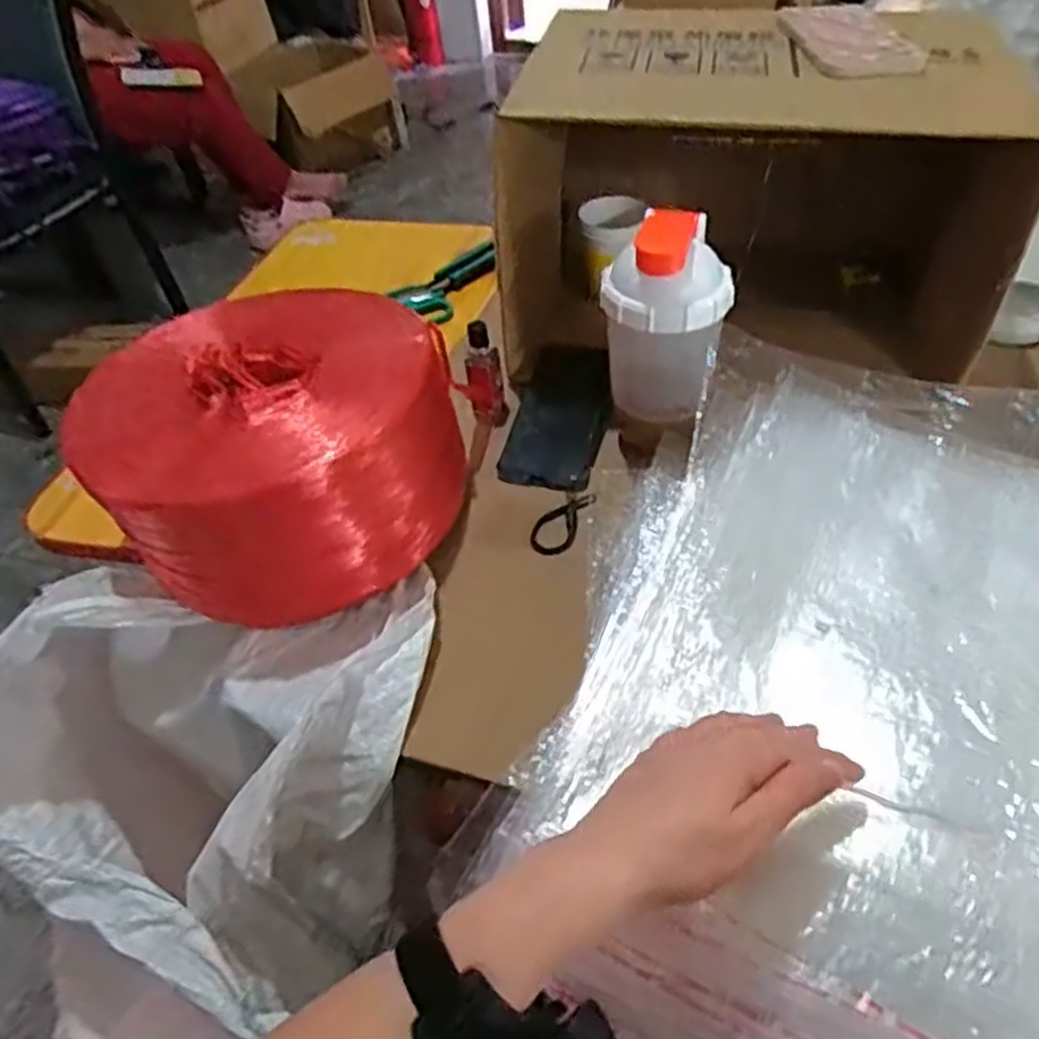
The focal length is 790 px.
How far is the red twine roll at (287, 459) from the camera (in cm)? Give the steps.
Endpoints: (62, 459), (466, 459)
Real size ≈ 31.3 cm
Size in the image = 466 − 62 = 404 px
Depth = focal length × real size / size in the image = 790 × 31.3 / 404 = 61.2 cm
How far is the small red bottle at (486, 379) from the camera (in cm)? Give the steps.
Endpoints: (477, 319), (494, 426)
Real size ≈ 9.6 cm
Size in the image = √((494 − 477)² + (426 − 319)²) = 108 px
Depth = focal length × real size / size in the image = 790 × 9.6 / 108 = 70.2 cm
